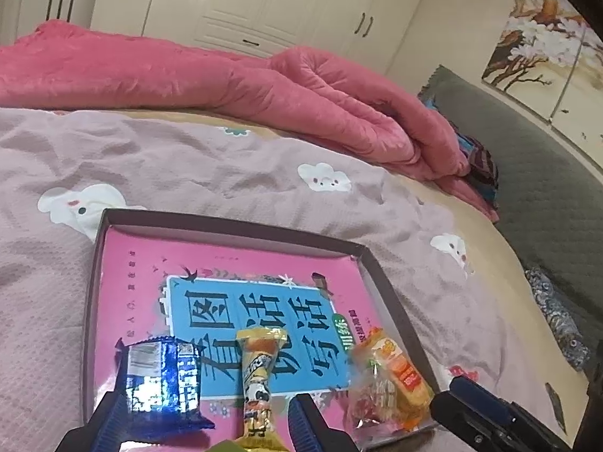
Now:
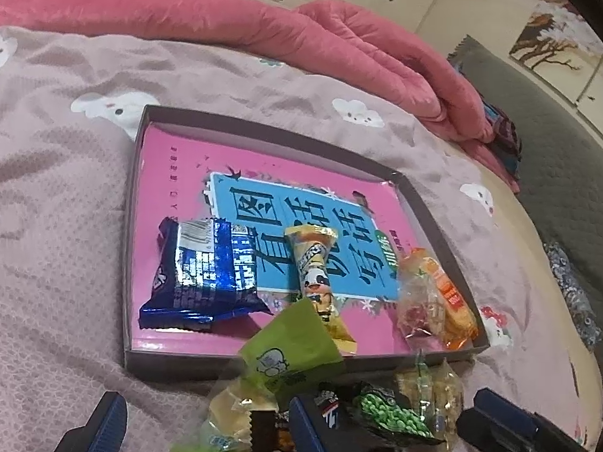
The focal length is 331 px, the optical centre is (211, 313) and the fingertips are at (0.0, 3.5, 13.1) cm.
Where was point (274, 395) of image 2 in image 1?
out of view
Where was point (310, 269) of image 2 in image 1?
[252, 384]
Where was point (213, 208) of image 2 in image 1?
[167, 317]
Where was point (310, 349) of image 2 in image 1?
out of view
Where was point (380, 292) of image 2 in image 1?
[333, 382]
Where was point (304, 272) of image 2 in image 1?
[247, 386]
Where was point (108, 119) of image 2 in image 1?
[70, 225]
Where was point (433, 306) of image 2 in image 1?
[382, 397]
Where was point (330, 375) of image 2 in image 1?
out of view
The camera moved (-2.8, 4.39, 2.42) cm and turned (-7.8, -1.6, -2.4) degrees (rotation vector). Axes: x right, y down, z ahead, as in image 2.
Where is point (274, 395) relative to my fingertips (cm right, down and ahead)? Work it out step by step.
In image 1: out of view, so can't triangulate
Estimated depth ≈ 14.4 cm
Right of the camera ≈ 2.9 cm
Down from the camera ≈ 3.7 cm
Offset = (right, down, depth) - fingertips = (2.9, 3.7, 14.4) - (0.0, 3.5, 13.1) = (2.9, 0.2, 1.3) cm
Would the fingertips close on that exact spot? maybe
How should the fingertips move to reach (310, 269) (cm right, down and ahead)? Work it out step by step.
In image 1: (252, 384)
Lens distortion: small
Without the rotation = (252, 384) rotated by (7.8, 1.6, 2.4) degrees = (258, 340)
Disparity in y = 340 - 269 = 71 px
Pixels from centre = 340 - 313 = 27 px
Depth = (focal length × move down - pixels from centre × move ahead) / disparity = (331 × 4.39 - 27 × 2.42) / 71 = (1453.09 - 65.34) / 71 = 1387.75 / 71 = 19.5 cm
Right of the camera ≈ 6.1 cm
Down from the camera ≈ -2.7 cm
Offset = (right, down, depth) - fingertips = (6.1, -2.7, 19.5) - (0.0, 3.5, 13.1) = (6.1, -6.2, 6.4) cm
Would the fingertips close on that exact spot? no
